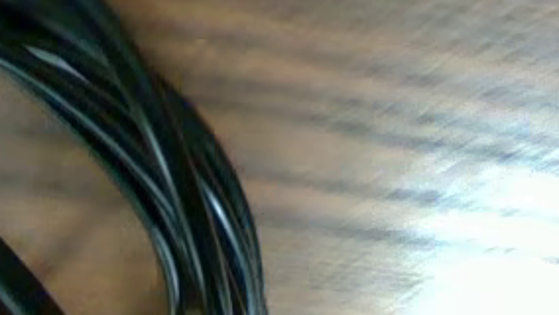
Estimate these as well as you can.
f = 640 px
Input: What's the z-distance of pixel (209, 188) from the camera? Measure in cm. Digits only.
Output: 10.3
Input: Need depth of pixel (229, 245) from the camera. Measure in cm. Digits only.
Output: 10.6
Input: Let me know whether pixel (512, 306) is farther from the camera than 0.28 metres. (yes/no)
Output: no
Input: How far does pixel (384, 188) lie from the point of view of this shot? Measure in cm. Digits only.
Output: 11.3
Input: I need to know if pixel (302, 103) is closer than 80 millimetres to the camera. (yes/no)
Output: no
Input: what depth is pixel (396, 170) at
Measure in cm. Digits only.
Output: 11.1
